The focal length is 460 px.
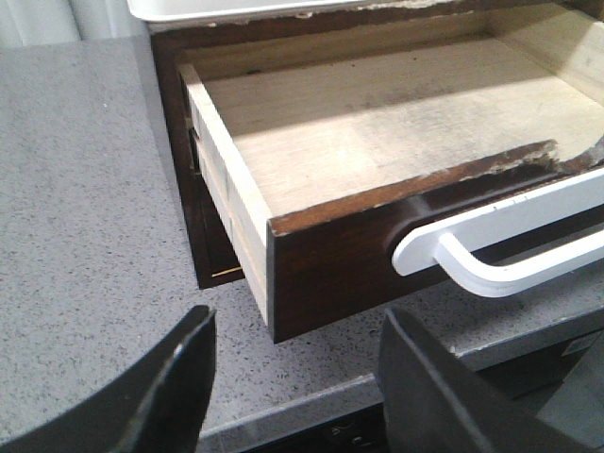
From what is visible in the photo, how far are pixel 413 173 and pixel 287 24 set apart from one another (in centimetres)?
12.4

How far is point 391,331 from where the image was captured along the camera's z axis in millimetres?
105

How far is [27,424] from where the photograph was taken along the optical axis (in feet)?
0.970

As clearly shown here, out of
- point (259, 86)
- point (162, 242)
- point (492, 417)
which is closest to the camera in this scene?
point (492, 417)

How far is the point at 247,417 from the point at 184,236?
16.8cm

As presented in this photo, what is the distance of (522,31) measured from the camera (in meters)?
0.423

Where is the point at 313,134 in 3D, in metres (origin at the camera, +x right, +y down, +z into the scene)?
(0.008, -0.052, 0.329)

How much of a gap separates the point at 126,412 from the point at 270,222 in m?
0.103

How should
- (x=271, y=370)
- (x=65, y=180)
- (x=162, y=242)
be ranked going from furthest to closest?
(x=65, y=180), (x=162, y=242), (x=271, y=370)

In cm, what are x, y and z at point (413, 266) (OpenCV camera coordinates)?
(5.0, 2.7, 21.0)

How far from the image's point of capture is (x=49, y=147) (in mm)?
505

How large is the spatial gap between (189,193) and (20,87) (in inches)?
16.77

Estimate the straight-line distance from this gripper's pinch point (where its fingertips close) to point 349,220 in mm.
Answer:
68

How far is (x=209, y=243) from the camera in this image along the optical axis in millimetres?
344

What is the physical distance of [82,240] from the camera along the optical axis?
0.409 meters

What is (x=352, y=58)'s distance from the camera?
39.7 centimetres

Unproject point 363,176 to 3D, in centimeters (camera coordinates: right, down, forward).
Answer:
(4.0, -2.1, 30.3)

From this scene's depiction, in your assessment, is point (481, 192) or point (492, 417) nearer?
point (492, 417)

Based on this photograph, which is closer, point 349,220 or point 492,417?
point 492,417

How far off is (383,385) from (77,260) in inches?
13.75

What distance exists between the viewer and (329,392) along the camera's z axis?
0.319 m

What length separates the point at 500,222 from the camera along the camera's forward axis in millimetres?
217

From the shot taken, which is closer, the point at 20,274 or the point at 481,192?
the point at 481,192

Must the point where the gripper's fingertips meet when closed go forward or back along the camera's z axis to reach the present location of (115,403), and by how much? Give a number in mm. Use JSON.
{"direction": "back", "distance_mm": 45}

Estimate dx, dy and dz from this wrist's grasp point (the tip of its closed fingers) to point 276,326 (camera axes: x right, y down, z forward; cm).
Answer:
(-1.1, 1.9, 8.8)

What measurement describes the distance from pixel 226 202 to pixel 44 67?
0.531 meters

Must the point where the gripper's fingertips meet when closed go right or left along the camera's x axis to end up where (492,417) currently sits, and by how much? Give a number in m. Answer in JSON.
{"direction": "right", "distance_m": 0.029}
